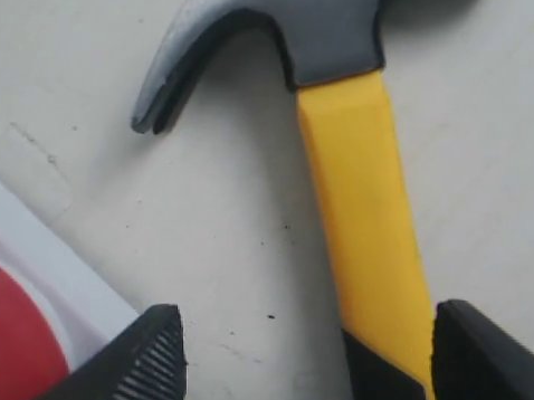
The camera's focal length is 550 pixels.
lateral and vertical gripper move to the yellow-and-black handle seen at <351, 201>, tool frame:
11 mm right and 21 mm up
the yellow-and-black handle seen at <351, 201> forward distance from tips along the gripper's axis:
32 mm
